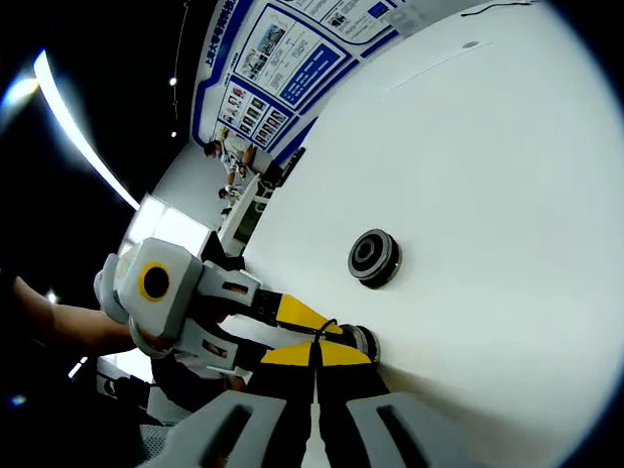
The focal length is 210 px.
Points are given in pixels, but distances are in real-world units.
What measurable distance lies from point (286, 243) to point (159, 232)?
4.69 meters

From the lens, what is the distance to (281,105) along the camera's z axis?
257.5 cm

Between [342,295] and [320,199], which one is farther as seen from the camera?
[320,199]

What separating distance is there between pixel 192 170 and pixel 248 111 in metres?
2.22

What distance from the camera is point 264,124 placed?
3.06 meters

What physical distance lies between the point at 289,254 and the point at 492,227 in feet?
0.90

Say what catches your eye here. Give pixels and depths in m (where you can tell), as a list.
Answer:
- small wheel [362, 341]: 0.120 m
- thin rubber ring [327, 324]

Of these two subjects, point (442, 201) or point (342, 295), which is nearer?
point (442, 201)

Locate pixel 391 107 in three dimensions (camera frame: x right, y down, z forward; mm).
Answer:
(135, -219, 302)

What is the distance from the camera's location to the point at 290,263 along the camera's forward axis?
306mm

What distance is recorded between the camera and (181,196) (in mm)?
4052

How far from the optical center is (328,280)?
213 mm

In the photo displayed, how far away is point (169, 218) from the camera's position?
389.7 centimetres

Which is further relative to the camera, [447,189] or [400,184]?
[400,184]

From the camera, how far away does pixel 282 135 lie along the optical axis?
3.19 m

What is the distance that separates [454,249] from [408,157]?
0.13 m

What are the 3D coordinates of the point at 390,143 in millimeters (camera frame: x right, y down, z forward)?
(101, -118, 245)

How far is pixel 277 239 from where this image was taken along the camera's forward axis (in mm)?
414
